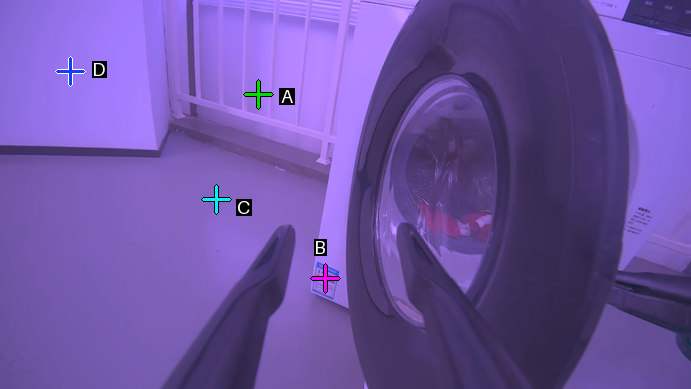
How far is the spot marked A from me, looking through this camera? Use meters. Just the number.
1.45

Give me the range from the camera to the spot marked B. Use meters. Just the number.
0.71

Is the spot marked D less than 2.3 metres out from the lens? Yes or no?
yes

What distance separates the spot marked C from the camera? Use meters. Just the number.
1.14

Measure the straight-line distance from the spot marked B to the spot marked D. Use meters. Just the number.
1.53

